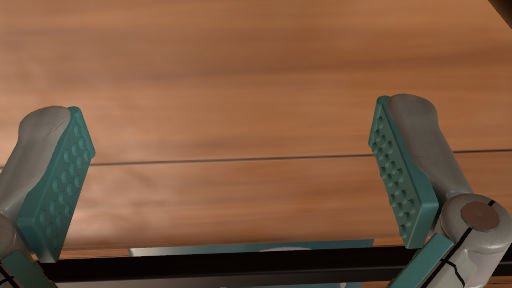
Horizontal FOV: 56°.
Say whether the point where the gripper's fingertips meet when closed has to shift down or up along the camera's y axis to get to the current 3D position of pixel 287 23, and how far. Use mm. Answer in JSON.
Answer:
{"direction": "up", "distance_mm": 52}

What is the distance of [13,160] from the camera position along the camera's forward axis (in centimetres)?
10.1

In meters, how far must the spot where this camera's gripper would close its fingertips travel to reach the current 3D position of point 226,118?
0.150

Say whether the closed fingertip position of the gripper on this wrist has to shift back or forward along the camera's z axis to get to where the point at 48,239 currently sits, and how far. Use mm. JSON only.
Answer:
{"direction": "back", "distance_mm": 24}

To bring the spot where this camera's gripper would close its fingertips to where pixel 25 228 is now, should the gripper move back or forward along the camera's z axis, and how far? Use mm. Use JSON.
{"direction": "back", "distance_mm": 29}

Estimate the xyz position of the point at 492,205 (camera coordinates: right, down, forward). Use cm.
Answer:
(4.4, 1.1, 8.9)

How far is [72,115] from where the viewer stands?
0.364ft

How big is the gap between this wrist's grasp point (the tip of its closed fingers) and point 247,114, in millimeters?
148

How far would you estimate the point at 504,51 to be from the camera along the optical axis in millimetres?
245

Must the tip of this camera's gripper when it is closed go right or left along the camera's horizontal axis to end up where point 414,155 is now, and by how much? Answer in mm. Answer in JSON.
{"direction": "right", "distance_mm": 39}

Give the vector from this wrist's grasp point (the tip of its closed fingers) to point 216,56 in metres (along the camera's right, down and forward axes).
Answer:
(-0.014, -0.038, 0.121)

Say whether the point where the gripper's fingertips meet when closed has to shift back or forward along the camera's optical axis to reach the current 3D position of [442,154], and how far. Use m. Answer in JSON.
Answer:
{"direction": "back", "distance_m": 0.020}

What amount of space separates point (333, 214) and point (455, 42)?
145mm

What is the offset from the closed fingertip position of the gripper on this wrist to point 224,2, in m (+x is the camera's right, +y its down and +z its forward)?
(-0.008, -0.060, 0.101)

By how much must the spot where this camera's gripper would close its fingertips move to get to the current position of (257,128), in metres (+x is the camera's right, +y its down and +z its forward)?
(0.007, -0.003, 0.155)

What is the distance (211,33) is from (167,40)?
0.072 ft

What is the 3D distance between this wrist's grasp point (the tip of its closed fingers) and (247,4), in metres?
0.118

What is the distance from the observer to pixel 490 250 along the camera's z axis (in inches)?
3.29

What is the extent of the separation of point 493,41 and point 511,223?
18.3cm

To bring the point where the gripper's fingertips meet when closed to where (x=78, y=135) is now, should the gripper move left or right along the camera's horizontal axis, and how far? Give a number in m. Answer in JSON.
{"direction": "left", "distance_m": 0.035}
